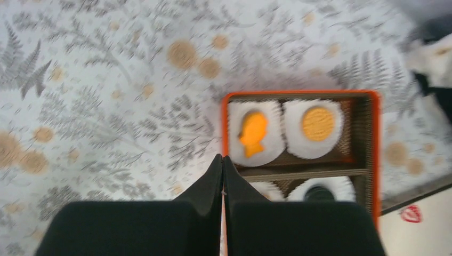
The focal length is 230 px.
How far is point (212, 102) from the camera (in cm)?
31.9
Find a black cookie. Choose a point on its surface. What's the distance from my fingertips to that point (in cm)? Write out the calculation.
Where the fingertips would meet: pixel (223, 159), depth ≈ 14.9 cm
Black cookie: pixel (320, 193), depth ≈ 33.8 cm
Ahead = object depth − fingertip depth = 33.8 − 14.9 = 18.9 cm
Right of the fingertips ≈ 14.0 cm
Down from the fingertips ≈ 7.4 cm
Total distance = √(ahead² + right² + down²) = √(18.9² + 14.0² + 7.4²) = 24.7 cm
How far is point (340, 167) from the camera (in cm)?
32.0
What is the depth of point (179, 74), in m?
0.311
